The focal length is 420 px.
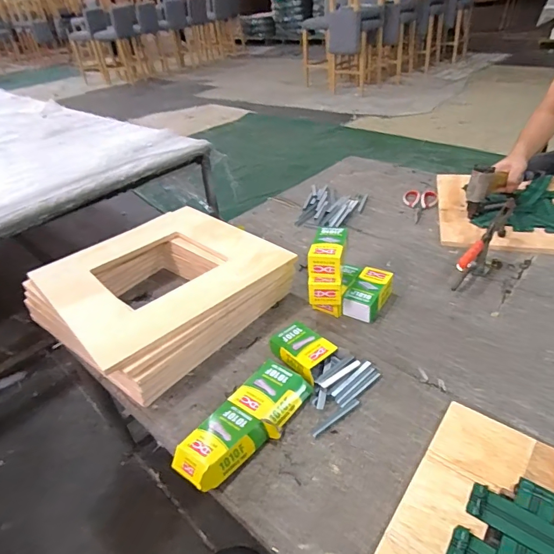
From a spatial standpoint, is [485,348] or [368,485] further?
[485,348]

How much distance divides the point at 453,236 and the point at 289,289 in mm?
459

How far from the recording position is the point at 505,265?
98.8 centimetres

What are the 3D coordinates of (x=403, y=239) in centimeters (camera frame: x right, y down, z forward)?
(33.6, -10.1, 112.3)

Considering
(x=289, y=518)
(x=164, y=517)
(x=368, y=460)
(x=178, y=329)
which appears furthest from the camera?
(x=164, y=517)

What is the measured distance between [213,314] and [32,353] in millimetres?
1204

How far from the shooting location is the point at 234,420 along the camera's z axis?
66.9 cm

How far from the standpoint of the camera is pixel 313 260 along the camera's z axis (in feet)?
2.727

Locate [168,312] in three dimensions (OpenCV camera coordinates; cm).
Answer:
(-19.7, 6.5, 77.1)

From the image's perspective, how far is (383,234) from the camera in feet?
3.766

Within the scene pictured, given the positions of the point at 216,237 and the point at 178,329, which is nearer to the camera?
the point at 178,329

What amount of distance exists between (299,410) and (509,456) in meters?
0.311

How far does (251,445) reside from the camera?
644 mm

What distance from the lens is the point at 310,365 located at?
0.749m

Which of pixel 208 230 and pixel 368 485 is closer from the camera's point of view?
pixel 368 485

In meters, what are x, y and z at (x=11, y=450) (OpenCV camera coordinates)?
(-0.844, 0.553, 1.347)

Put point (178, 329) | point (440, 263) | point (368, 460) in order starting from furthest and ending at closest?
point (440, 263)
point (178, 329)
point (368, 460)

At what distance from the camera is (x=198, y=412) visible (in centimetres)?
72.2

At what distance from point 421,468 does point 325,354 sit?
24.5 centimetres

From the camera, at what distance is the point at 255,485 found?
612 millimetres

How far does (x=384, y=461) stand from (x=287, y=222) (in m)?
0.753

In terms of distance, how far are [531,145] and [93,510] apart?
154.0 cm

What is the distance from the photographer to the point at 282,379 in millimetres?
728
